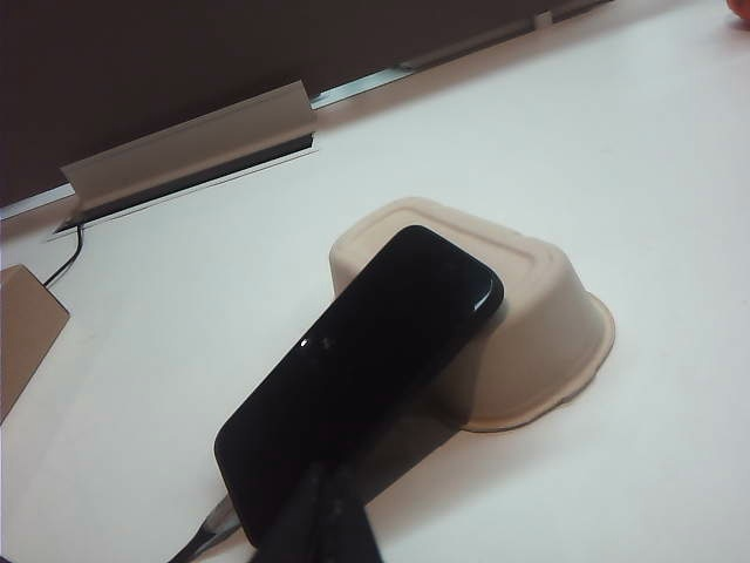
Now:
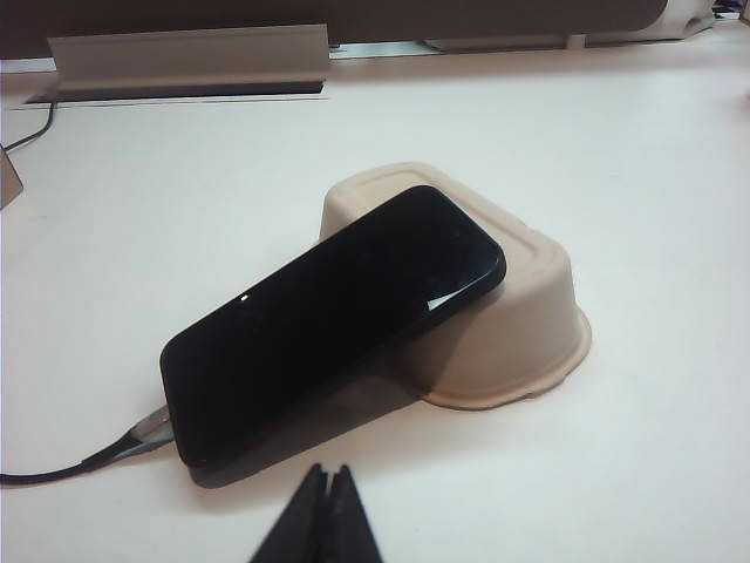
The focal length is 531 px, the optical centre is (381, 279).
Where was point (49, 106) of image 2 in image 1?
[76, 229]
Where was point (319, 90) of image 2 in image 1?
[310, 144]
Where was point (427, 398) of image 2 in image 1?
[466, 427]
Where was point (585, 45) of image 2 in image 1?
[552, 21]
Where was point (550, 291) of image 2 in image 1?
[556, 294]
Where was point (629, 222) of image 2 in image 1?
[632, 193]
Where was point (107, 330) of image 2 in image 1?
[166, 431]
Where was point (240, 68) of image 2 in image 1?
[235, 143]
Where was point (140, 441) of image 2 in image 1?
[213, 533]
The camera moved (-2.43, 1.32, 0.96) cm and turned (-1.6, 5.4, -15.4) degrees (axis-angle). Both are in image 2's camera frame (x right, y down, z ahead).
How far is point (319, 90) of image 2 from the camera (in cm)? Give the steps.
In image 1: (310, 144)
Lens distortion: small
With the camera's turn undone = (310, 144) rotated by (1.6, -5.4, 15.4) degrees = (300, 105)
Shift in x = 300 - 319 = -19 px
Pixels from centre = 300 - 381 = -81 px
Depth = (focal length * move right - pixels from centre * move ahead) / shift = (531 * (-2.43) - (-81) * 0.96) / (-19) = (-1290.33 - (-77.76)) / (-19) = -1212.57 / (-19) = 63.8 cm
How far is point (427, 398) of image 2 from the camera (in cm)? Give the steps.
In image 1: (466, 427)
Lens distortion: small
With the camera's turn undone = (466, 427) rotated by (1.6, -5.4, 15.4) degrees = (376, 421)
Shift in x = 376 - 427 = -51 px
Pixels from centre = 376 - 381 = -5 px
Depth = (focal length * move right - pixels from centre * move ahead) / shift = (531 * (-2.43) - (-5) * 0.96) / (-51) = (-1290.33 - (-4.8)) / (-51) = -1285.53 / (-51) = 25.2 cm
